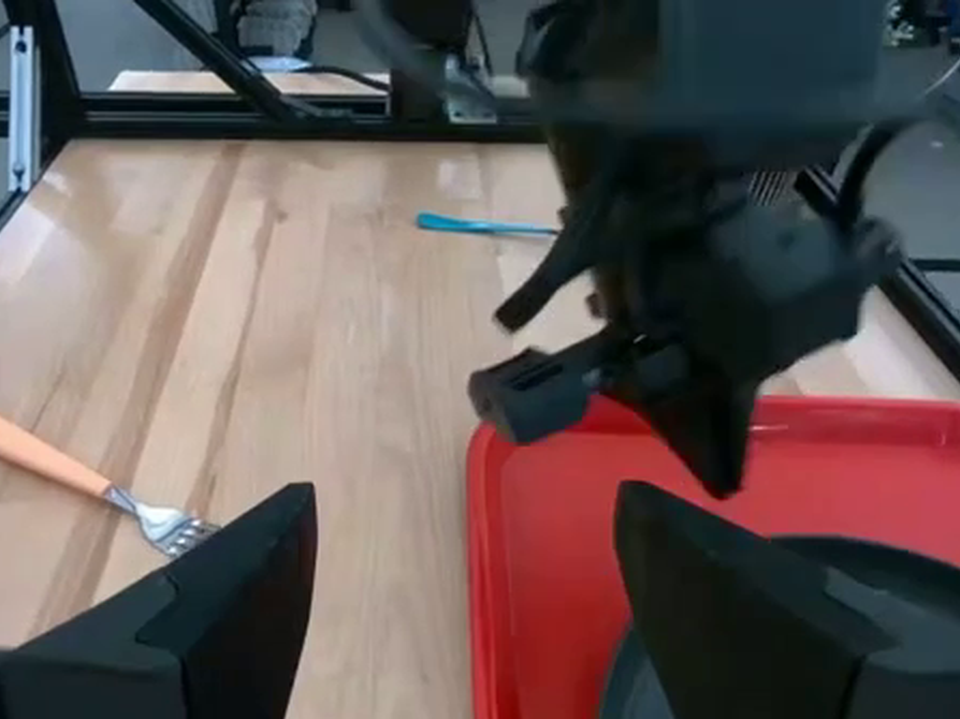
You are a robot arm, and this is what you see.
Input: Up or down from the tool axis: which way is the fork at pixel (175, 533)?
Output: It's down in the gripper's frame.
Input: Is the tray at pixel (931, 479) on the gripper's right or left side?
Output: I'd say right.
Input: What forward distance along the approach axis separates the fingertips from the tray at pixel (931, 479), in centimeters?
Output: 25.0 centimeters from the fingertips.
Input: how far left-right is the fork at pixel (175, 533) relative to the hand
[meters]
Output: It's 0.124 meters to the left.
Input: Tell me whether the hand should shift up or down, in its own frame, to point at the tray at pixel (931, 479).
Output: It's down.
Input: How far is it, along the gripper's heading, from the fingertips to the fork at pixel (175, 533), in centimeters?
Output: Approximately 21.2 centimeters.
